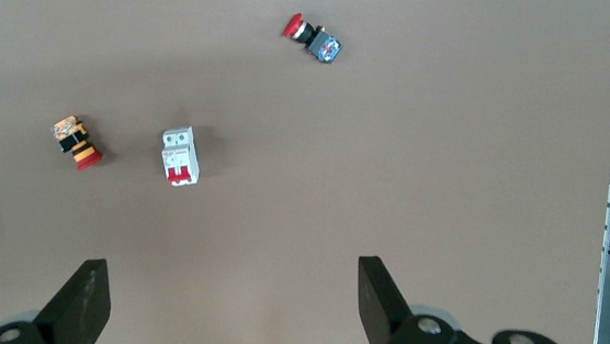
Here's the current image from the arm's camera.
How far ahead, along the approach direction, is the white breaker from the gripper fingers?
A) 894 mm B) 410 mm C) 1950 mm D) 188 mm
B

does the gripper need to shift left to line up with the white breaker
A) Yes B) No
A

